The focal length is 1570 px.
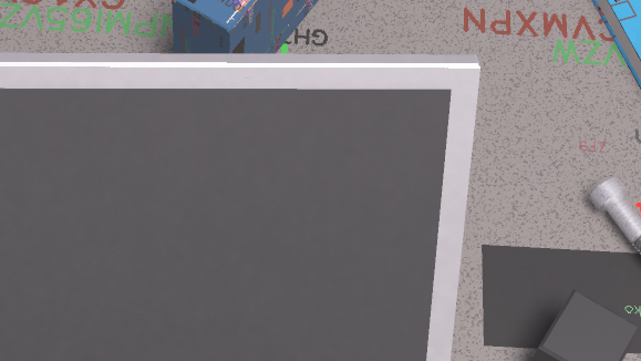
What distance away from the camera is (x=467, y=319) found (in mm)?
658

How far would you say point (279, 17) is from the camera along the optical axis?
0.693 metres

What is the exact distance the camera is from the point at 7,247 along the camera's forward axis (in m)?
0.536

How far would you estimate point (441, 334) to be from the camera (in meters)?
0.570

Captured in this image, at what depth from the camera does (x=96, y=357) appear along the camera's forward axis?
565mm

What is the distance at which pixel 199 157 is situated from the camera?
0.520 m

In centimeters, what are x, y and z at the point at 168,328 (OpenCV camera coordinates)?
(-5.4, 5.2, 56.0)

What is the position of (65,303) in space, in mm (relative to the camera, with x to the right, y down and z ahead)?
(-89, 43, 551)

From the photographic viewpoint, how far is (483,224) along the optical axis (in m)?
0.681

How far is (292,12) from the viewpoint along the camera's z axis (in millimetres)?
707

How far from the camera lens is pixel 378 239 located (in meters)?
0.543

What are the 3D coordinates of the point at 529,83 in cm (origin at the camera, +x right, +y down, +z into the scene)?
(9.6, -4.4, 71.8)
